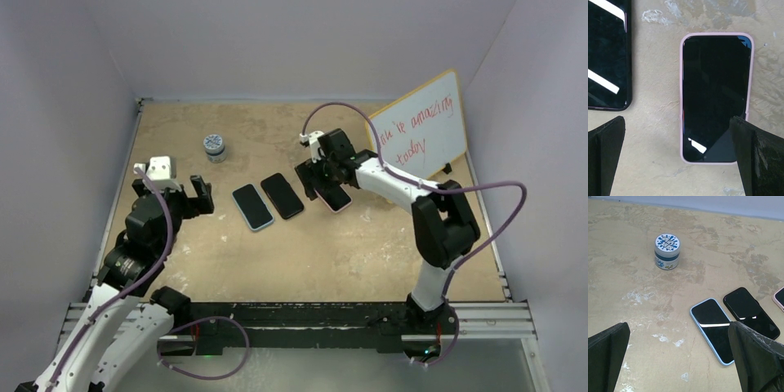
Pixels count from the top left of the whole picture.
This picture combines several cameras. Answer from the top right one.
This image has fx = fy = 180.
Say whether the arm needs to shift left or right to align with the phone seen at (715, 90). Right.
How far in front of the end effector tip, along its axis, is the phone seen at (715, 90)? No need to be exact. About 0.05 meters.
